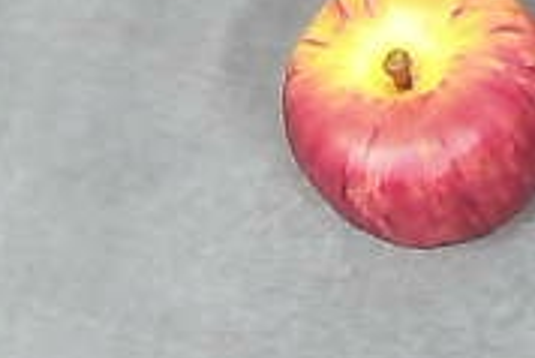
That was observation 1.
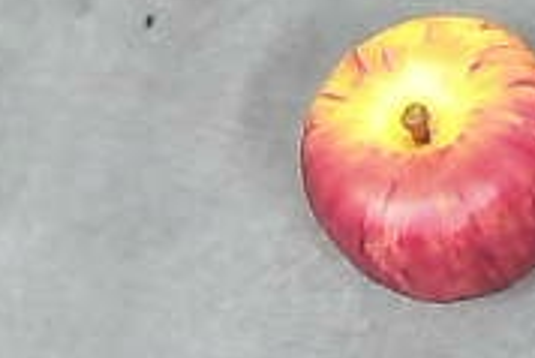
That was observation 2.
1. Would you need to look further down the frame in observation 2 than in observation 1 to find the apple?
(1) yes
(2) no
1
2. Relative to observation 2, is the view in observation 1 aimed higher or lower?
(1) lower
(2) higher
1
